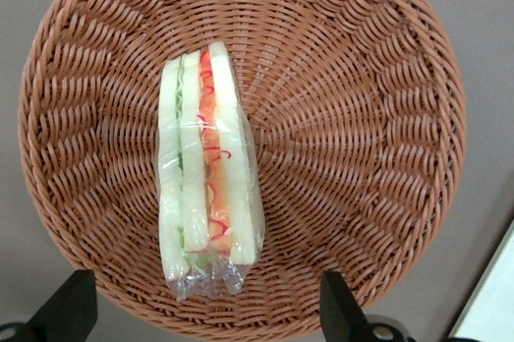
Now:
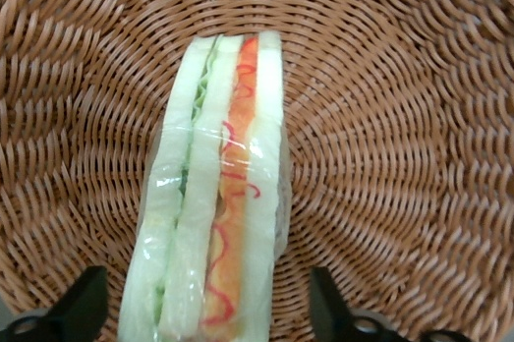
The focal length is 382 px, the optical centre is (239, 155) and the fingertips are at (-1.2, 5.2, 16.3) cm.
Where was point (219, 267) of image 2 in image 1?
[213, 206]
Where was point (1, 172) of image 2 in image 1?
[61, 193]
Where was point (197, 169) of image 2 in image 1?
[186, 150]
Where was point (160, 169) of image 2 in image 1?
[163, 157]
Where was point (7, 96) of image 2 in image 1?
[51, 140]
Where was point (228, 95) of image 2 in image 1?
[197, 96]
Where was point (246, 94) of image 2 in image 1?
[209, 92]
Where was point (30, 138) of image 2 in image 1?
[74, 164]
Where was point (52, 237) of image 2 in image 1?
[108, 231]
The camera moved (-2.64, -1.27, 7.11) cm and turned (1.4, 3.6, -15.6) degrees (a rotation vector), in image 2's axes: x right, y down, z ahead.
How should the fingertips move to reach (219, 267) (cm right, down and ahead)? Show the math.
Same point in image 1: (213, 206)
Lens distortion: small
Without the rotation = (213, 206) rotated by (-1.4, -3.6, 15.6) degrees = (175, 204)
Disparity in y = 204 - 267 = -63 px
Pixels from centre = 204 - 155 = 49 px
Depth = (focal length * move down - pixels from centre * move ahead) / disparity = (382 * (-1.27) - 49 * 7.11) / (-63) = (-485.14 - 348.39) / (-63) = -833.53 / (-63) = 13.2 cm
Right of the camera = (x - centre x) * depth / focal length = (219 - 239) * 13.2 / 382 = -0.7 cm
Down from the camera = (y - centre y) * depth / focal length = (267 - 155) * 13.2 / 382 = 3.9 cm
From the fingertips = (right, down, depth) - fingertips = (-0.7, 3.9, 13.2) - (-1.2, 5.2, 16.3) = (0.5, -1.3, -3.1) cm
Would closing now pinch that exact spot? no
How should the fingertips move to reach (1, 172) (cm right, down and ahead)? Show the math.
Same point in image 1: (61, 193)
Lens distortion: small
Without the rotation = (61, 193) rotated by (-1.4, -3.6, 15.6) degrees = (26, 149)
Disparity in x = 26 - 1 = 25 px
Pixels from centre = 26 - 239 = -213 px
Depth = (focal length * move right - pixels from centre * move ahead) / disparity = (382 * (-2.64) - (-213) * 7.11) / 25 = (-1008.48 - (-1514.43)) / 25 = 505.95 / 25 = 20.2 cm
Right of the camera = (x - centre x) * depth / focal length = (1 - 239) * 20.2 / 382 = -12.6 cm
Down from the camera = (y - centre y) * depth / focal length = (172 - 155) * 20.2 / 382 = 0.9 cm
From the fingertips = (right, down, depth) - fingertips = (-12.6, 0.9, 20.2) - (-1.2, 5.2, 16.3) = (-11.4, -4.3, 3.9) cm
Would closing now pinch that exact spot? no
